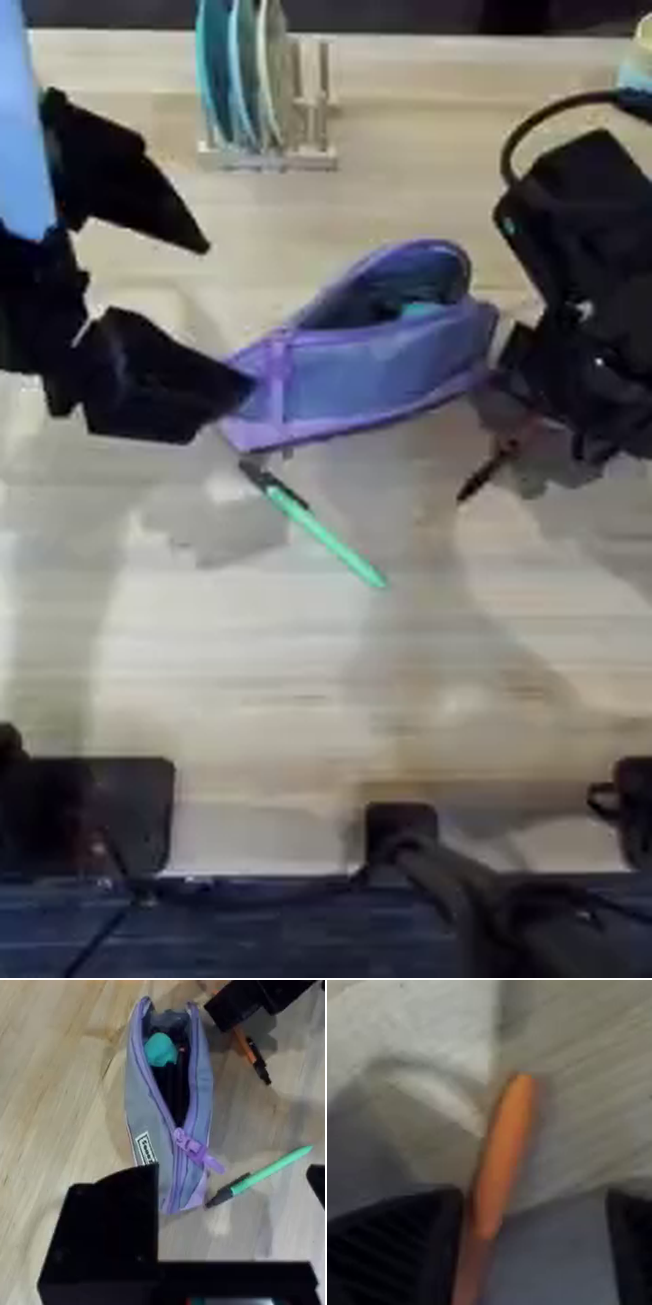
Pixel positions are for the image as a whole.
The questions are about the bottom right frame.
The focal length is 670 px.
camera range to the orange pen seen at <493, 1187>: 20.9 centimetres
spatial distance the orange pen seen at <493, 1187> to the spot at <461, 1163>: 1.3 centimetres
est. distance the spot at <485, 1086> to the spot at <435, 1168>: 3.0 centimetres
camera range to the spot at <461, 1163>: 20.9 centimetres
